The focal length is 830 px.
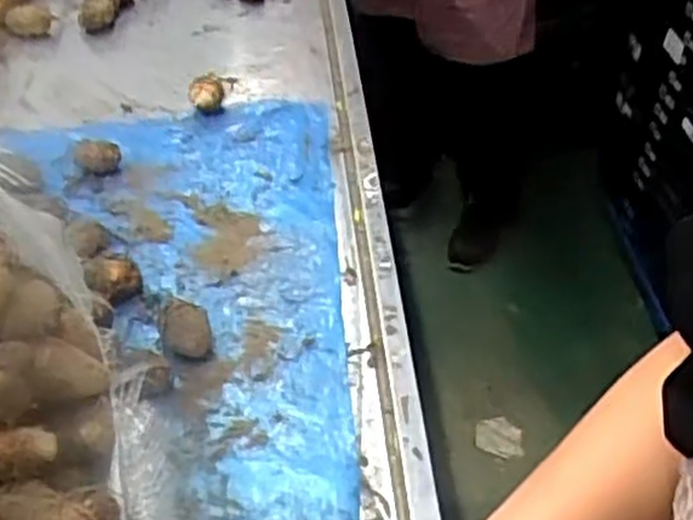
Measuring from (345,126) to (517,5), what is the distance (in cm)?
57.4

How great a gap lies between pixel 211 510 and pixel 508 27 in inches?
38.90

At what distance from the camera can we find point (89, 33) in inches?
39.91

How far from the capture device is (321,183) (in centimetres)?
81.5

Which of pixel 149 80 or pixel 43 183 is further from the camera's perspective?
pixel 149 80

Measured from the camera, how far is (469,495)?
1.429m

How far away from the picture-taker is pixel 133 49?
0.989m

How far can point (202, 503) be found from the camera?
58.2 centimetres

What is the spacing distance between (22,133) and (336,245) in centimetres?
39.1

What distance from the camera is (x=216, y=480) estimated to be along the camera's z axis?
0.596m

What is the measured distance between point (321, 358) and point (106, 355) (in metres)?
0.205

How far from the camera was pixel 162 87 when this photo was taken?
0.935 meters

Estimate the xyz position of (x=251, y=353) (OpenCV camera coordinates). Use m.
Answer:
(-0.080, 0.078, 0.677)

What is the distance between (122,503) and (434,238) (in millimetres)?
1372

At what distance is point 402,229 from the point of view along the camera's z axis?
181.8cm

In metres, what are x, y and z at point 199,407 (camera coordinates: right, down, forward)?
(-0.117, 0.117, 0.639)

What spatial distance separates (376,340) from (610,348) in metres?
1.110

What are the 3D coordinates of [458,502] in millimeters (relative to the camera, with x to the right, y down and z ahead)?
(186, 413, 1412)

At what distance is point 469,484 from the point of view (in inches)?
57.25

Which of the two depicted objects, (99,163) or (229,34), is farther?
(229,34)
